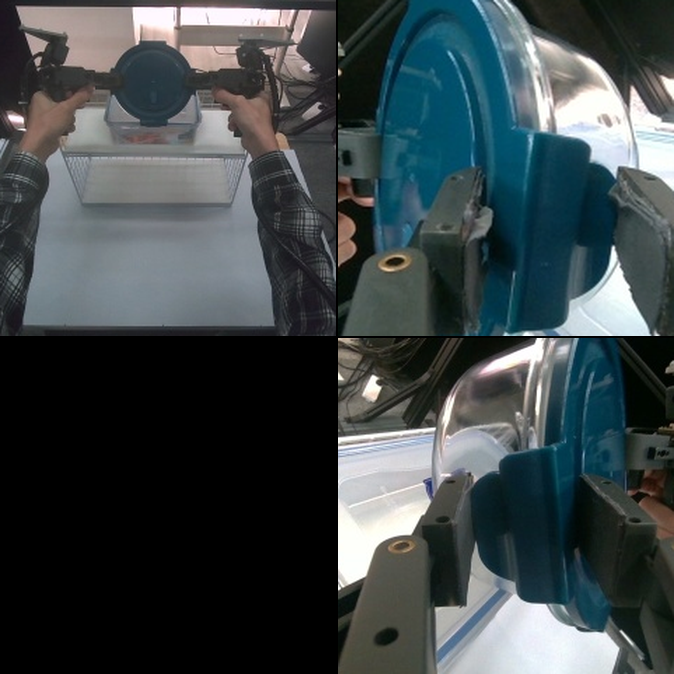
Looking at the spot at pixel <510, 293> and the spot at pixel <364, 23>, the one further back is the spot at pixel <364, 23>.
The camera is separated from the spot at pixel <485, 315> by 9.5 cm.
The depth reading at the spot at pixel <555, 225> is 8.7 cm.
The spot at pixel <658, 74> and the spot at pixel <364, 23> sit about 111.0 cm from each other.
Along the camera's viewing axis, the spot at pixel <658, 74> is 152.9 cm out.
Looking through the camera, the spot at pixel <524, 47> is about 9.8 cm away.
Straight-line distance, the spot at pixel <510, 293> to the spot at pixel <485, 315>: 1.3 cm.
